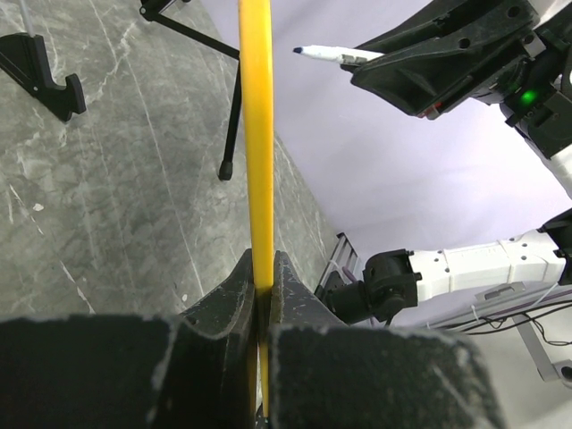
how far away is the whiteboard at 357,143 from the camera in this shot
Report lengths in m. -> Seen from the camera, the whiteboard at 357,143 lies at a depth of 0.780 metres.
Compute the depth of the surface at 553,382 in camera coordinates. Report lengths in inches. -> From where the picture was taken, the surface at 553,382 is about 30.1 inches away.
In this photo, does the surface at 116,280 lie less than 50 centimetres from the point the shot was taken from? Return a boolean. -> True
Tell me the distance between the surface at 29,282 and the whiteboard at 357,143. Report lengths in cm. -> The straight-line distance between the surface at 29,282 and the whiteboard at 357,143 is 67.9 centimetres.
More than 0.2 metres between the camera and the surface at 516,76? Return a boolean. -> True
